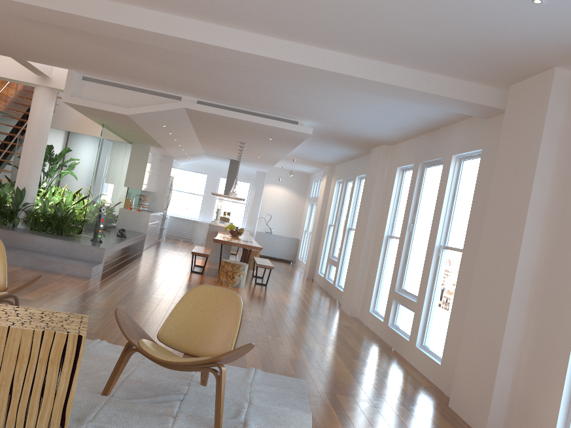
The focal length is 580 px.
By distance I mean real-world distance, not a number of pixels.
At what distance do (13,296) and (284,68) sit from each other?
2.91 metres

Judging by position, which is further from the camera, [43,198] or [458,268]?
[43,198]

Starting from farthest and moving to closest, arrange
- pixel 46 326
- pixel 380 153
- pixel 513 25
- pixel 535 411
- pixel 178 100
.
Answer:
pixel 380 153 → pixel 178 100 → pixel 535 411 → pixel 513 25 → pixel 46 326

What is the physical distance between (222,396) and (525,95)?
3.32m

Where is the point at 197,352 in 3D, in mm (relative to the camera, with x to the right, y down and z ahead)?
(-596, 935, 3916)

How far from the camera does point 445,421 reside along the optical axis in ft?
14.8

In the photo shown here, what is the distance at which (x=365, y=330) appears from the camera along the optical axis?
26.2ft

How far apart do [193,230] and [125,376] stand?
547 inches

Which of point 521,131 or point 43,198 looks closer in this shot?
point 521,131

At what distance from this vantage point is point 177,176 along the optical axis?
17152 mm

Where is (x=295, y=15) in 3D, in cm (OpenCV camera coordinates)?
(7, -147, 427)

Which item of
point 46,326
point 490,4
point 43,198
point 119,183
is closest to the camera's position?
point 46,326

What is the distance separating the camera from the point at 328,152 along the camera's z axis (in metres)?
11.3

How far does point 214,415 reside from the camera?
3655 millimetres

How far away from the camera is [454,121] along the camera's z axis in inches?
250

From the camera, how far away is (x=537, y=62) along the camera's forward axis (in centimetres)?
427

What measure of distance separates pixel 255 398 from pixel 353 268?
5363 millimetres

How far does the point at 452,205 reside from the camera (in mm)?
6324

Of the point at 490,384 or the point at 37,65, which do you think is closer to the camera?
the point at 490,384

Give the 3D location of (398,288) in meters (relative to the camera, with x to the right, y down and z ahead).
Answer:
(1.45, 0.95, 7.43)

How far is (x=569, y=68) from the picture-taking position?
4272 mm

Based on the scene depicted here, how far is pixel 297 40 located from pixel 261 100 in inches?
97.5

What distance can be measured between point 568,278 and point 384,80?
7.26 feet
